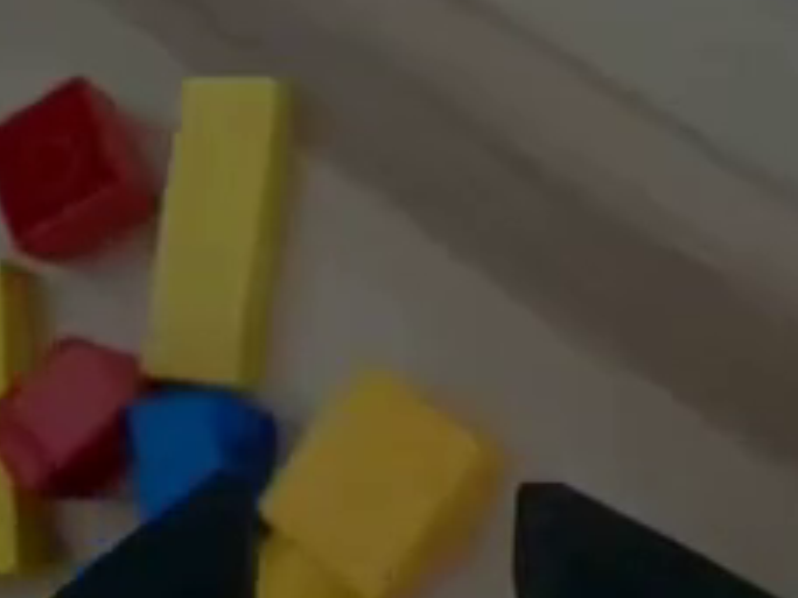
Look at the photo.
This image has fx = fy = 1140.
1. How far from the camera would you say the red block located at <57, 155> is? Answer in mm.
Estimated at 267 millimetres.
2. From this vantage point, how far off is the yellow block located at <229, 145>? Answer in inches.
Depth: 10.4 inches.
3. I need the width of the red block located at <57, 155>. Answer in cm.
Just about 3.5 centimetres.
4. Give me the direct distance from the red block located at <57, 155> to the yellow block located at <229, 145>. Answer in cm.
Straight line: 4.1 centimetres.
